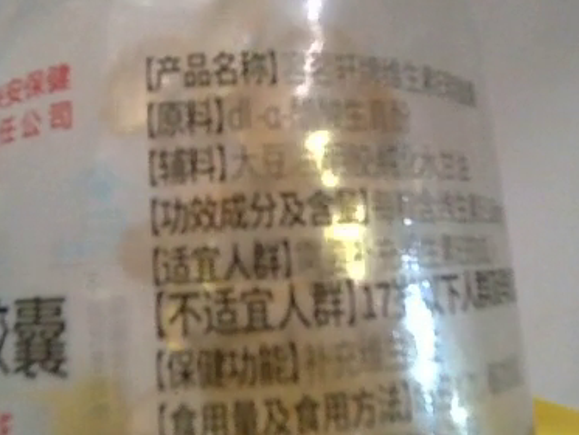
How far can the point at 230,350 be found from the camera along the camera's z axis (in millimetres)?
42

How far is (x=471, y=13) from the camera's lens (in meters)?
0.36

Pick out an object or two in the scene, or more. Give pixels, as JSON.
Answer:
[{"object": "clear bottle", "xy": [244, 196]}]

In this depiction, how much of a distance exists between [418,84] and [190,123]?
0.88 inches

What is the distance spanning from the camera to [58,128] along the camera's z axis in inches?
1.77

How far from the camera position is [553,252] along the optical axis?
271 millimetres

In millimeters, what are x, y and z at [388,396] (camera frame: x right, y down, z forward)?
(7, 13, 47)

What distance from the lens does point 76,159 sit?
0.04 metres

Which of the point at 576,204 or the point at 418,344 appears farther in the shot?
the point at 576,204

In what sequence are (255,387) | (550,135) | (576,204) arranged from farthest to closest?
(550,135) > (576,204) > (255,387)

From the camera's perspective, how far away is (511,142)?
0.31m

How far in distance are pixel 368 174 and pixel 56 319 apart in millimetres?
26

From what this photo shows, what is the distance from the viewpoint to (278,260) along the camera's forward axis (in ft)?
0.14

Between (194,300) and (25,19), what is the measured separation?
27 mm

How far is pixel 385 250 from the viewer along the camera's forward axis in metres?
0.05

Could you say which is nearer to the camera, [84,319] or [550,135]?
[84,319]

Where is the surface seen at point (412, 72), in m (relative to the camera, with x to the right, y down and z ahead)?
(0.011, -0.013, 0.055)
